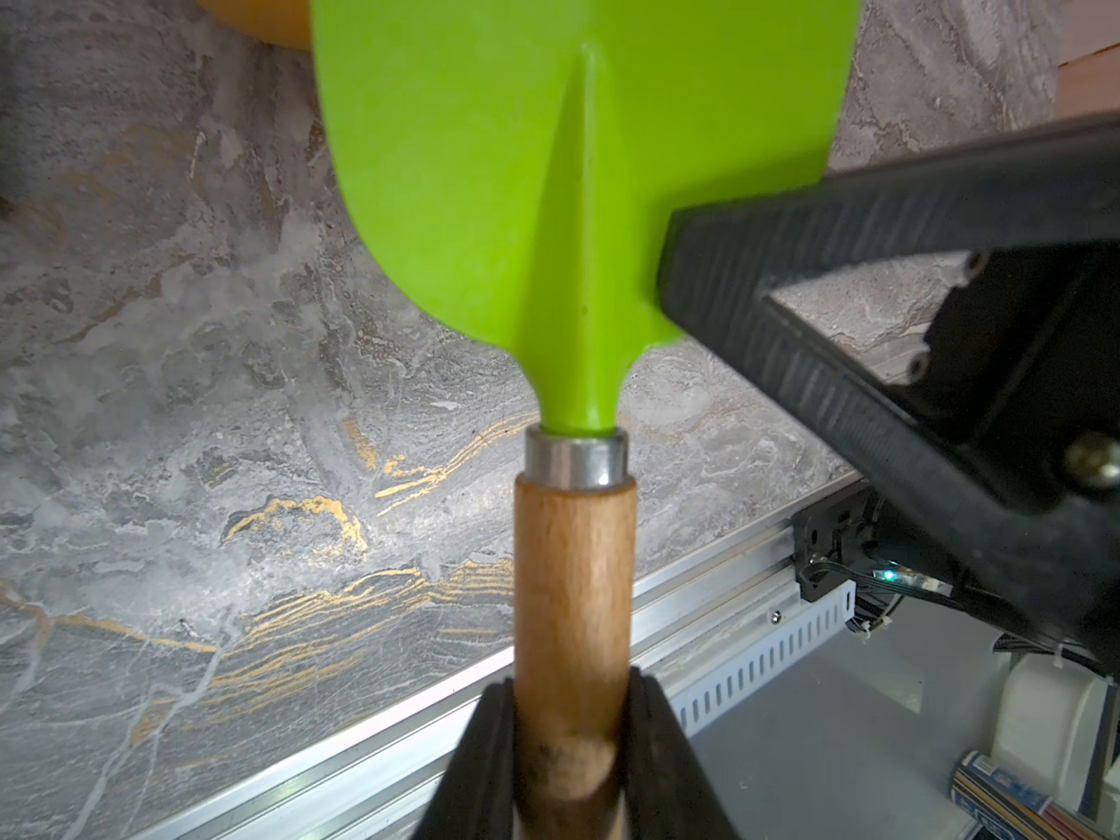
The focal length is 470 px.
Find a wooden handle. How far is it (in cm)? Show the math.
Position in the image: (574, 529)
Endpoints: (514, 657), (629, 661)
Size in the image = √((629 - 514)² + (661 - 657)²) = 115 px
True size ≈ 2.0 cm
Distance = focal length × true size / size in the image = 470 × 2.0 / 115 = 8.2 cm
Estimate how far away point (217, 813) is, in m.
0.194
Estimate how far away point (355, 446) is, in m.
0.197
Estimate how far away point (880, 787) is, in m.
0.475
